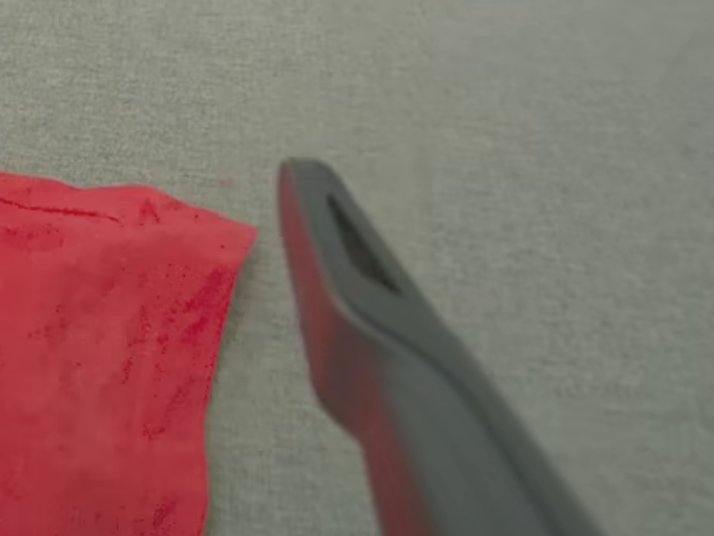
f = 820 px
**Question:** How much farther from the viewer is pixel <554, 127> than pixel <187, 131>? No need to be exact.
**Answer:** 4 centimetres

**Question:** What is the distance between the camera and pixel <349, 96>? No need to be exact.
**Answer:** 30 centimetres

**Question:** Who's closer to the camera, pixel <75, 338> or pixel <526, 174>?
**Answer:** Pixel <75, 338>

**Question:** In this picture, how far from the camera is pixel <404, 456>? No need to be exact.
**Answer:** 8 centimetres

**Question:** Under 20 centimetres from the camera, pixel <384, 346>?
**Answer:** Yes

